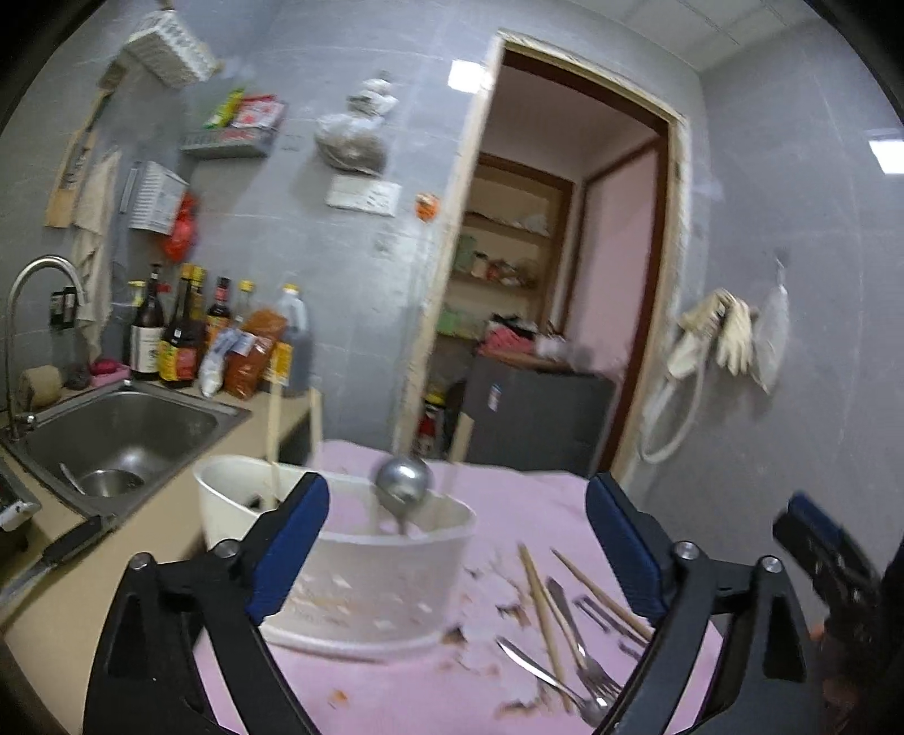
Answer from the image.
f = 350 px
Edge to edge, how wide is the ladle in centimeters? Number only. 4
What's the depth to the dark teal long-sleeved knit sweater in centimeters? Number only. Can't see any dark teal long-sleeved knit sweater
